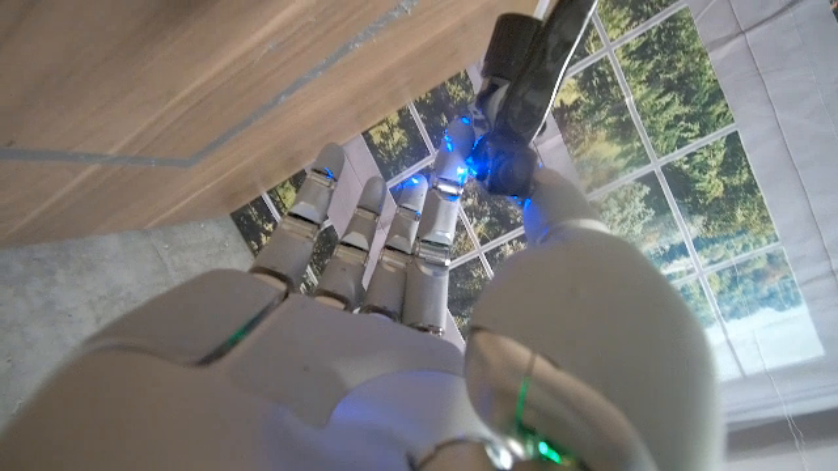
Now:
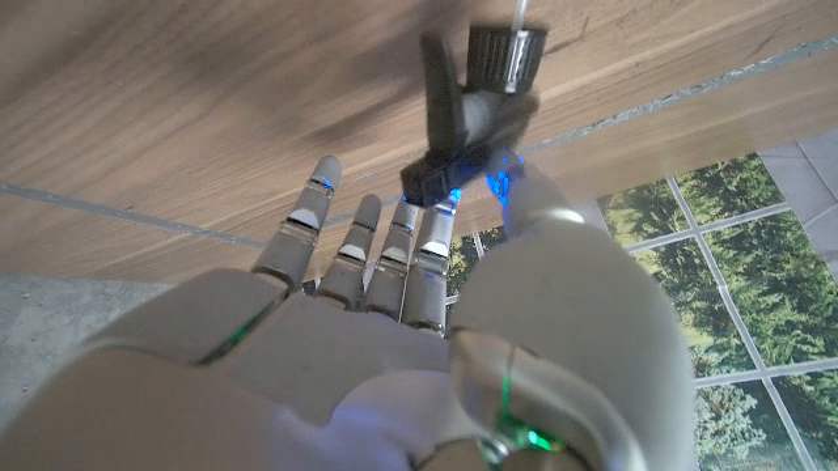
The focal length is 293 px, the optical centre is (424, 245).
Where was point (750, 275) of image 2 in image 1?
[651, 81]
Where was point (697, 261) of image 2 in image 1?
[609, 78]
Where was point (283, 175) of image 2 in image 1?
[176, 65]
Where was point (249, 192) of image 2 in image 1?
[146, 96]
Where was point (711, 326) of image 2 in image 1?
[619, 136]
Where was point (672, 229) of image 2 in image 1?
[589, 53]
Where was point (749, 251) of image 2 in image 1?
[651, 58]
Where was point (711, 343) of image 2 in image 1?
[619, 151]
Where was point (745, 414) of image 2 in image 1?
[642, 200]
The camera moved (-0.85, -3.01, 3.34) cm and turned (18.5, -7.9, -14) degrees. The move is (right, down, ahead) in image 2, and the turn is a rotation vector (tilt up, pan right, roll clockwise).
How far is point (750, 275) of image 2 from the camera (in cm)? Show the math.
In image 1: (651, 81)
Lens distortion: small, but non-square pixels can throw off triangulation
Depth ≈ 42.5 cm
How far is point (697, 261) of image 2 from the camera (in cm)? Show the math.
In image 1: (609, 78)
Lens distortion: small, but non-square pixels can throw off triangulation
Depth ≈ 44.8 cm
